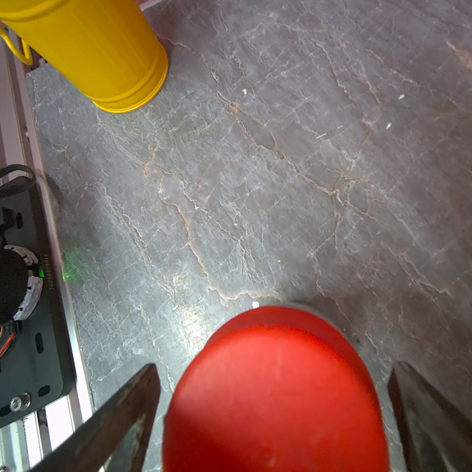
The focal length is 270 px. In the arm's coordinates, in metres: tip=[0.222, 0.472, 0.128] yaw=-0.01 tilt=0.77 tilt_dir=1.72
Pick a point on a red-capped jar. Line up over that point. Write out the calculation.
Red-capped jar: pixel (274, 392)
Spot straight below the gripper: (273, 382)
Error right in the picture ≈ 0.004 m
Error up in the picture ≈ 0.002 m
Picture right, in the arm's axes = (cos(yaw), sin(yaw)) = (cos(-0.01), sin(-0.01)) = (1.000, -0.010)
Picture up, in the arm's axes = (-sin(yaw), cos(yaw)) = (0.010, 1.000)
Move = error right · picture right + error up · picture up = 0.004 · (1.000, -0.010) + 0.002 · (0.010, 1.000) = (0.004, 0.002) m
Target = tip + move = (0.222, 0.472) + (0.004, 0.002) = (0.226, 0.474) m
Length of the move = √(0.004² + 0.002²) = 0.004 m
Lined up already (within 0.02 m)? 0.004 < 0.02, so yes
